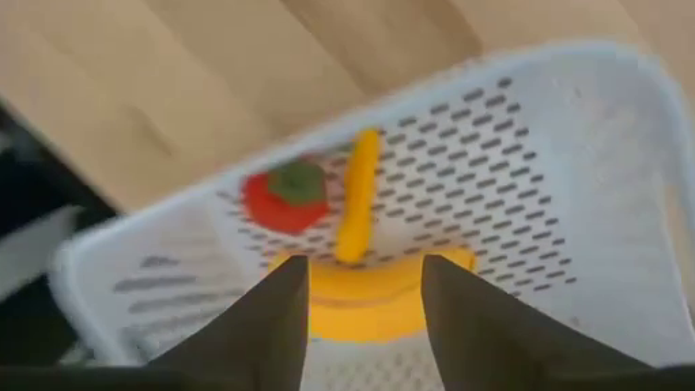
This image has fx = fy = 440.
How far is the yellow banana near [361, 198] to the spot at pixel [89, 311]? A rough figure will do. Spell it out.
One hundred sixteen millimetres.

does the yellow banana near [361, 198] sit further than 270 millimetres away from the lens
No.

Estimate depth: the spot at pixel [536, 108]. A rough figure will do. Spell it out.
One hundred eighty millimetres.

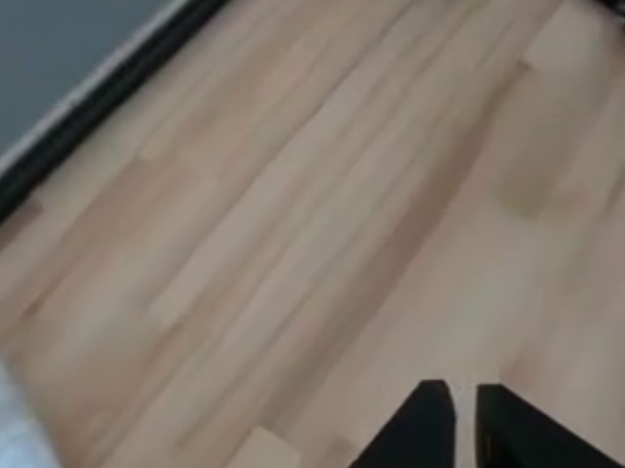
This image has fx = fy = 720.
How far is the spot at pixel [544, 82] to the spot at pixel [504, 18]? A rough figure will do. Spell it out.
Eighty-three millimetres.

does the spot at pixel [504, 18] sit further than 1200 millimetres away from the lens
No.

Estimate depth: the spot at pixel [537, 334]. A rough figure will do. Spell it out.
Five hundred fifty millimetres.

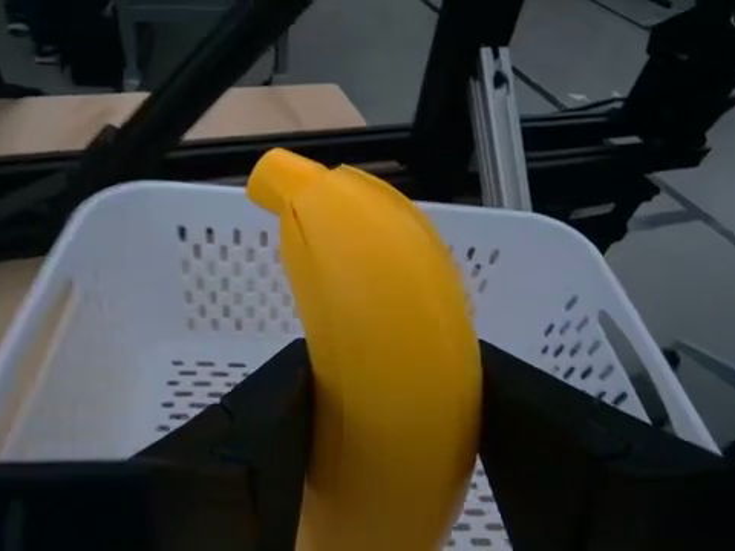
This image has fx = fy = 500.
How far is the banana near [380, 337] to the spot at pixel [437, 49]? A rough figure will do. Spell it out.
Two hundred forty-five millimetres.

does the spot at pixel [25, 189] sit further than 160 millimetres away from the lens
Yes.

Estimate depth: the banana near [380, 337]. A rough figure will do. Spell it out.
Eighty-four millimetres.

